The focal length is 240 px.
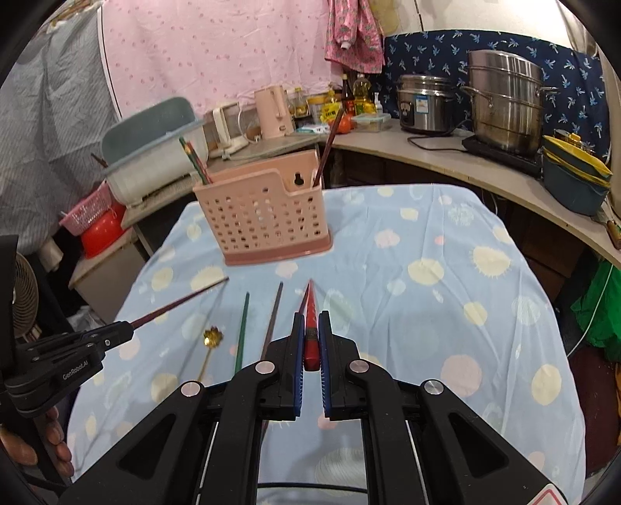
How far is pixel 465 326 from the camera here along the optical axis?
0.749ft

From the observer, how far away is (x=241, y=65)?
2.680ft

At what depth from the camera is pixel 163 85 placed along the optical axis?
2.172 ft

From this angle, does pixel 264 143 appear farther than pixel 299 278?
Yes

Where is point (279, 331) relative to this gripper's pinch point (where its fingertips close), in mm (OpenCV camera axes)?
(-41, 48, 153)

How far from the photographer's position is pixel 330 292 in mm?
316

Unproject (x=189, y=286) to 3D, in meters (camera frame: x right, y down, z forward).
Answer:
(-0.212, 0.043, 0.377)

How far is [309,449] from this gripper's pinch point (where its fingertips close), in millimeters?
139

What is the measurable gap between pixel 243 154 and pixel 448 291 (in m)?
0.84

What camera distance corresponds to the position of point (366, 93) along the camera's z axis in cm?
97.8

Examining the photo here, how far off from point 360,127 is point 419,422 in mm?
1078

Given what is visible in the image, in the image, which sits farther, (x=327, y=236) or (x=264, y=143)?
(x=264, y=143)

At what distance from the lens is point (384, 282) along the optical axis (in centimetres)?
30.8

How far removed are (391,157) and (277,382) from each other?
2.393ft

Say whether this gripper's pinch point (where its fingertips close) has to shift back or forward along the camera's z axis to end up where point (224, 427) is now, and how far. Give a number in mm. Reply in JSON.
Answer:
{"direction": "back", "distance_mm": 79}

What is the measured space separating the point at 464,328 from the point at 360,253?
18.9cm

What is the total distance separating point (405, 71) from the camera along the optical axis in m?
0.91

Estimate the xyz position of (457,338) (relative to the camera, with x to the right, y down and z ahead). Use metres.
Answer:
(0.160, 0.085, 0.221)

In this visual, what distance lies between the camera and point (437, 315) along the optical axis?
25.1cm

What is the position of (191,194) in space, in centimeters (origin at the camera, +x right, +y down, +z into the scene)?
(-40.9, -22.7, 72.3)

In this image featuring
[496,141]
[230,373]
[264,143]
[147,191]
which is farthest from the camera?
[264,143]

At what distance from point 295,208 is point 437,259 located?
0.22 metres

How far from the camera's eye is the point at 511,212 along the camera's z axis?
0.49 m

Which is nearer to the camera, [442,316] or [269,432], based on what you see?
[269,432]

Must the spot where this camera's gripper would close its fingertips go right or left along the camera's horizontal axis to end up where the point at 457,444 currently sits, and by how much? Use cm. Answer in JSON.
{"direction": "right", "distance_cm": 3.7}

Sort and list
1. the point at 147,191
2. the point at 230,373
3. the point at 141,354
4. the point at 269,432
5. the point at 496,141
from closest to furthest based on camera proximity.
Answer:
the point at 269,432
the point at 230,373
the point at 141,354
the point at 496,141
the point at 147,191

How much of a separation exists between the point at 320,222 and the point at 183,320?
0.847ft
